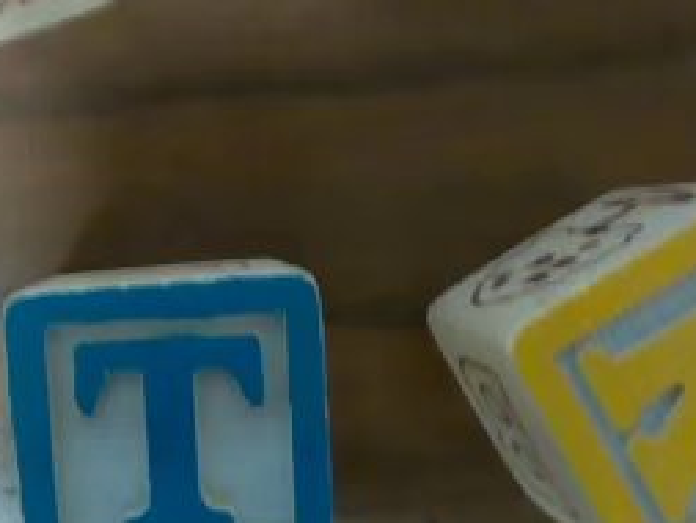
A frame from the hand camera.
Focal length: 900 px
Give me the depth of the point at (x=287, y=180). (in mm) That's 114mm.
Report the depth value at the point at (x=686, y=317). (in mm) 90mm from the camera.
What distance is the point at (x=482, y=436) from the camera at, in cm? I'd say 11.9cm.
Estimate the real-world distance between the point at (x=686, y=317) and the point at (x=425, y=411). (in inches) Just about 1.5in.
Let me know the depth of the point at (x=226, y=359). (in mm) Approximately 82mm.
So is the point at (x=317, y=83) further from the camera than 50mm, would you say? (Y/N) Y
